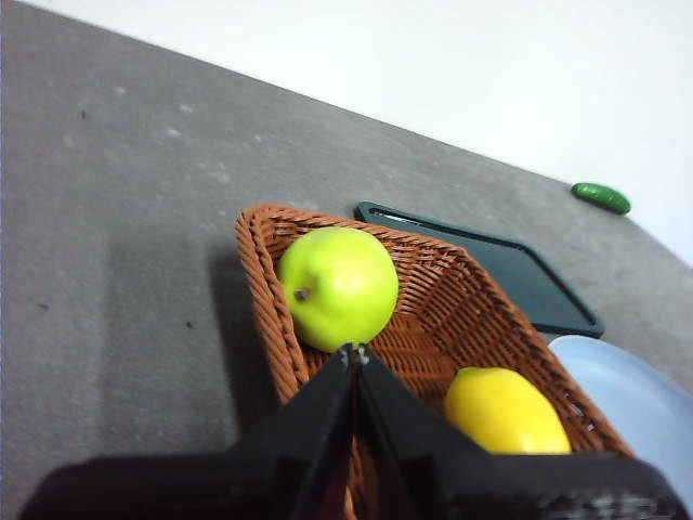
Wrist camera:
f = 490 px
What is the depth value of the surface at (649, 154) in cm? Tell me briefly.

Looks like 108.7 cm.

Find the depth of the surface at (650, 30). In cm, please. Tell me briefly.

Depth: 87.9 cm.

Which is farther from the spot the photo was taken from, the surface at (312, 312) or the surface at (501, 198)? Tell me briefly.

It's the surface at (501, 198).

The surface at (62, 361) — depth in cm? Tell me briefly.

That's 23.6 cm.

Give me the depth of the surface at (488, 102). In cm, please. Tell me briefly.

The depth is 88.8 cm.

